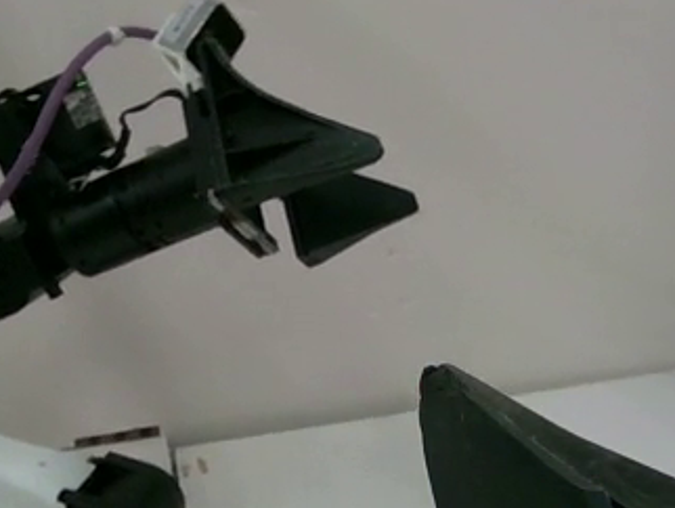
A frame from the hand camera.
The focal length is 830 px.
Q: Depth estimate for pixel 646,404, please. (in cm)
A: 93.3 cm
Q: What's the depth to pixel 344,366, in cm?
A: 92.8 cm
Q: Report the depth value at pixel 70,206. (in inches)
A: 18.5 in
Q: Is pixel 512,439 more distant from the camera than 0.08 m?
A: yes
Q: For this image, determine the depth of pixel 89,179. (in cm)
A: 47.9 cm
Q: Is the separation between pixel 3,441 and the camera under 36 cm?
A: no
